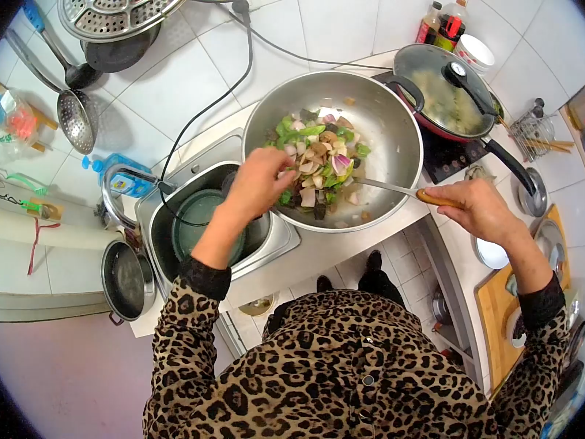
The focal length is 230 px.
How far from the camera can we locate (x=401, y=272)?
4.115 feet

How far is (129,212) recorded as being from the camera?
27.44 inches

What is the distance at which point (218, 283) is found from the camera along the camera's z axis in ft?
0.99

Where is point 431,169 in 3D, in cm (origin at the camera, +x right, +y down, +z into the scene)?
(36.2, -12.9, 49.6)

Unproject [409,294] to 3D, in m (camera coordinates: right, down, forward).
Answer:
(0.713, 0.471, 1.197)

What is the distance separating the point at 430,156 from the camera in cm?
49.2

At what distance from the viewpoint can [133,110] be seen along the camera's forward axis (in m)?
0.46

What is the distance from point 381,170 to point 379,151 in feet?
0.15

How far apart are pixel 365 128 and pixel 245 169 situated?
33.0cm

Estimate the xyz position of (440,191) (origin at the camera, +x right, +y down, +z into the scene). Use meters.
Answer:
(0.217, -0.039, 0.277)

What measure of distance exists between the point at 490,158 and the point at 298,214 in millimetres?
659

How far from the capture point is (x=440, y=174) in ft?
1.56

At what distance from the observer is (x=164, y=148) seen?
65.8 cm

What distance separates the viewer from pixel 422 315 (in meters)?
1.17

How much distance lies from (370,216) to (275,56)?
19.85 inches

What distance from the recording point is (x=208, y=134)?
665 millimetres
